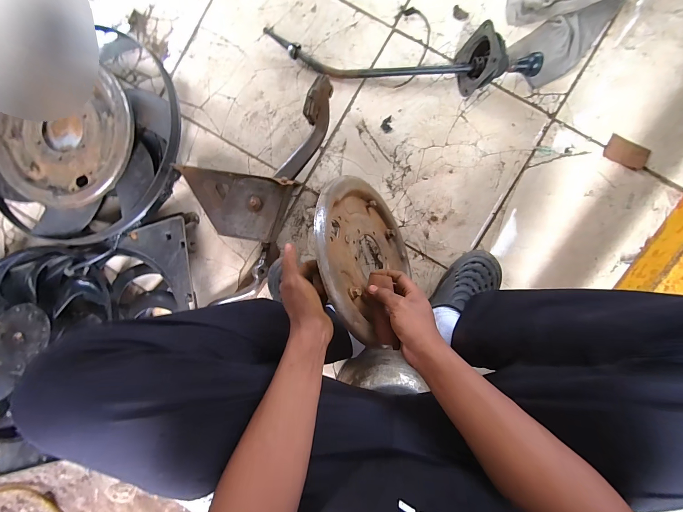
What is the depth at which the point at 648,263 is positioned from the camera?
50.4 cm

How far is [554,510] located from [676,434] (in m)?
0.140

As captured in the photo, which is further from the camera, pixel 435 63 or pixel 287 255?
pixel 435 63

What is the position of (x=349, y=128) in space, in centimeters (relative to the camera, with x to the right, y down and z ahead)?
(1.8, -28.5, 65.2)

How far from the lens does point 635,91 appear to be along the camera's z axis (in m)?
0.599

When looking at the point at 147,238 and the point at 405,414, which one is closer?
the point at 405,414

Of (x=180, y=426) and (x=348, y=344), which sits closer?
(x=180, y=426)

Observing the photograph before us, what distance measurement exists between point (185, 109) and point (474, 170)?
2.161 feet

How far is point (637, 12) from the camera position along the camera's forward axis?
59.2 centimetres

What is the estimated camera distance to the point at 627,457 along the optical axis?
30.4 centimetres

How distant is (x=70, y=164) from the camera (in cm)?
56.8

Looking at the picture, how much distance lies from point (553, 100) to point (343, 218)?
53.8 cm

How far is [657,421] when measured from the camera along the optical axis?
288 millimetres

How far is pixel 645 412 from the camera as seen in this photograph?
0.294m

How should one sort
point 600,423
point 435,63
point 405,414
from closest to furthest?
point 600,423, point 405,414, point 435,63

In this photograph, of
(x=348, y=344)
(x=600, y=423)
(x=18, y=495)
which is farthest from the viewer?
(x=18, y=495)

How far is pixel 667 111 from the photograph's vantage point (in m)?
0.604

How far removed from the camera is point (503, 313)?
476 mm

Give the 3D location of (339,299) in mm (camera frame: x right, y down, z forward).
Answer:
(-2, 61, 410)

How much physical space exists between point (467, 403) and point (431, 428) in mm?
81

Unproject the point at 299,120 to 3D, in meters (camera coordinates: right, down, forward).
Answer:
(-0.095, -0.303, 0.656)

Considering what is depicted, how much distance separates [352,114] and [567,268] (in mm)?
577

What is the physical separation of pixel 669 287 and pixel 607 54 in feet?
1.598
